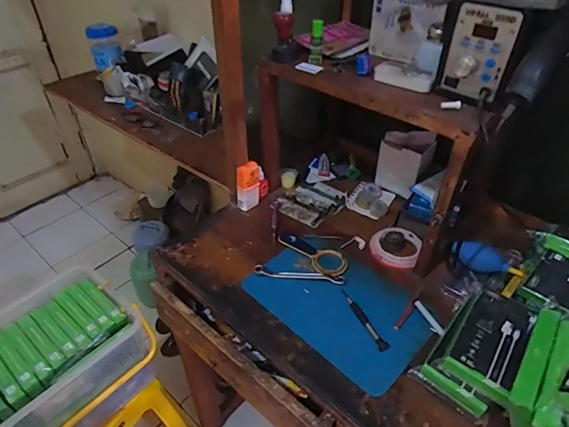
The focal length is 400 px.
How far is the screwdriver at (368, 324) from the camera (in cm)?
64.7
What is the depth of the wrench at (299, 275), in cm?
71.4
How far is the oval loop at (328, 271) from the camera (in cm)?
74.0
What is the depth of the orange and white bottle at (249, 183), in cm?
84.3
